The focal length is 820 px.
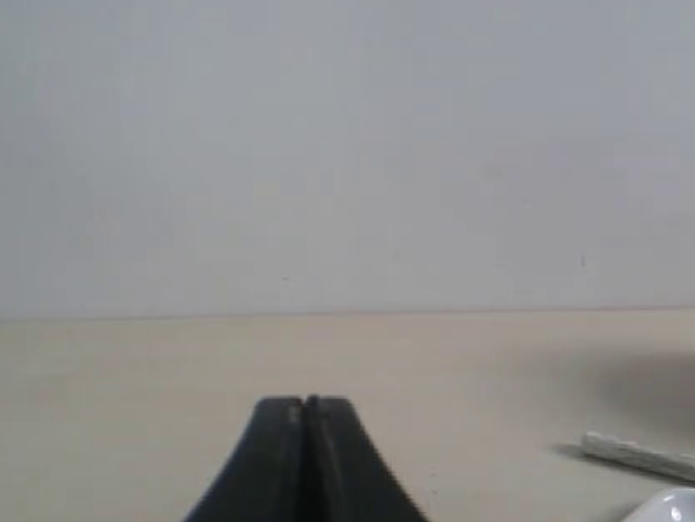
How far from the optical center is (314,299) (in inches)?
28.23

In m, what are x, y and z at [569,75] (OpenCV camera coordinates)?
(0.172, -0.144, 0.649)

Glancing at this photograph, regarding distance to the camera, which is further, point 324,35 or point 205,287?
point 205,287

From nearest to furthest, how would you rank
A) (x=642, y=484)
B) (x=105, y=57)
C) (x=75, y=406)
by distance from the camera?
(x=642, y=484) < (x=75, y=406) < (x=105, y=57)

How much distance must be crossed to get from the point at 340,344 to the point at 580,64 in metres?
0.289

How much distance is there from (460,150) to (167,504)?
1.174 ft

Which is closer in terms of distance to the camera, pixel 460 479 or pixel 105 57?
pixel 460 479

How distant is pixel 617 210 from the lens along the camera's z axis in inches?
27.44

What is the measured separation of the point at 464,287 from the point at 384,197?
0.361 feet

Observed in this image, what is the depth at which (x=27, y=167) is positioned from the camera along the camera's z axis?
0.656 m

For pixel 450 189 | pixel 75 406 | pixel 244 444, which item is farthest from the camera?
pixel 450 189

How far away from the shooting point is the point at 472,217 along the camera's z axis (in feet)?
2.275

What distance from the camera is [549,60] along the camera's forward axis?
643mm

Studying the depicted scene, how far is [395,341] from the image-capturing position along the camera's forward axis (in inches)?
26.54

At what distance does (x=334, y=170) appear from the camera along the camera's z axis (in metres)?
0.671

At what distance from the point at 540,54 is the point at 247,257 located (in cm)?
28.8

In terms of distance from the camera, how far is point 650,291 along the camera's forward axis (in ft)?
2.391

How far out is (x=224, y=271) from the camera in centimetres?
70.2

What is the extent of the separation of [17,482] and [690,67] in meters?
0.567

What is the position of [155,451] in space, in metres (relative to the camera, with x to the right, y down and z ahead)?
(-0.124, 0.122, 0.527)

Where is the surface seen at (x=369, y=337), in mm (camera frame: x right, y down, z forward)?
(18, 63, 681)

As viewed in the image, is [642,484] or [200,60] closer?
[642,484]

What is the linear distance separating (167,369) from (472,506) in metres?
0.264
